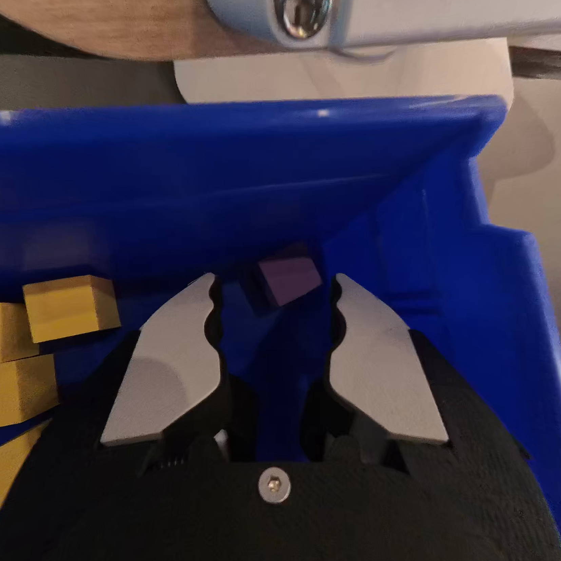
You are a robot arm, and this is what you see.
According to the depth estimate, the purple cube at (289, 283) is 13 centimetres from the camera.
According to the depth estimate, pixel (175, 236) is 11 centimetres from the camera.
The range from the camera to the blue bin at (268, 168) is 8 centimetres.
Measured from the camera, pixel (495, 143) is 20 centimetres away.
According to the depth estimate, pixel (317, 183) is 9 centimetres from the camera.
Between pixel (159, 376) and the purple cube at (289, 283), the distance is 8 centimetres.
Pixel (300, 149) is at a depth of 7 centimetres.
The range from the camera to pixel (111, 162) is 6 centimetres.
